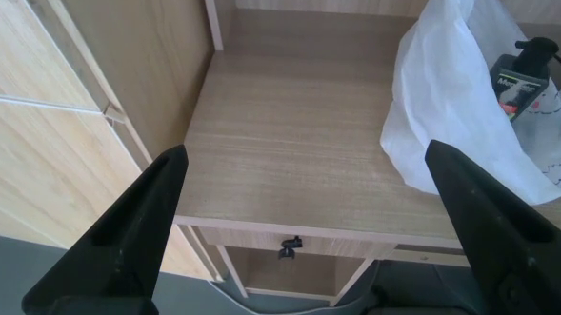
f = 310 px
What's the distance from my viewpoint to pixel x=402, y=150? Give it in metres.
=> 0.383
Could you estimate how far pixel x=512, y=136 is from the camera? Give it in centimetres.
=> 34.2
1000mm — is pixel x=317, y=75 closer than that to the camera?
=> yes
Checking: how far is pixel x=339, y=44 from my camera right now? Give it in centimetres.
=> 57.7
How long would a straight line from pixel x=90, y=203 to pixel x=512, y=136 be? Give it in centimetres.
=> 64.5
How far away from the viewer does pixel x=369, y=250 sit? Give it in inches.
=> 18.1
